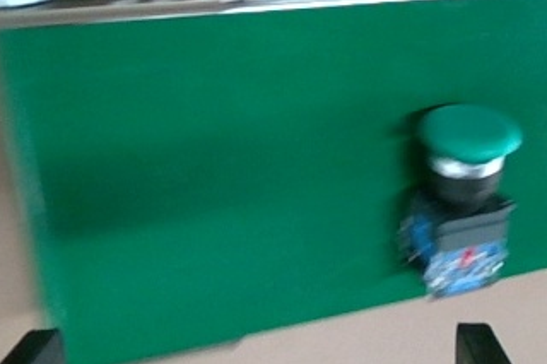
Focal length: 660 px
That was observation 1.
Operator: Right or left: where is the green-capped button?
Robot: Right
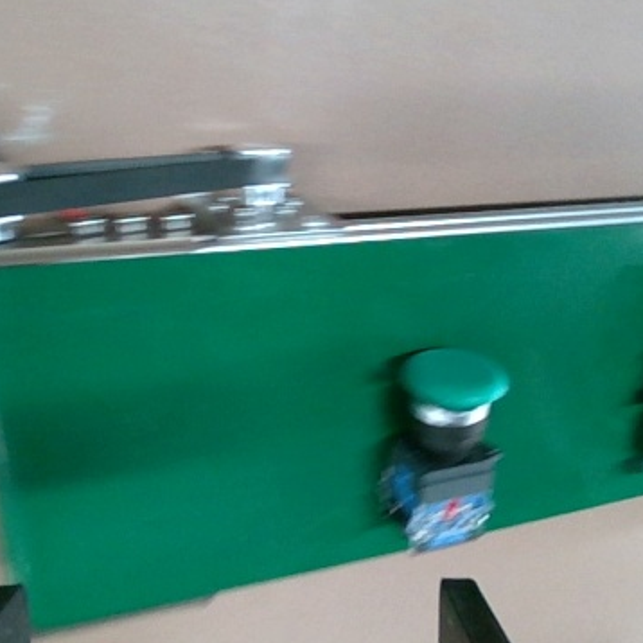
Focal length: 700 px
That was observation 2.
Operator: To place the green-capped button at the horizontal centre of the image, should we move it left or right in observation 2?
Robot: Left
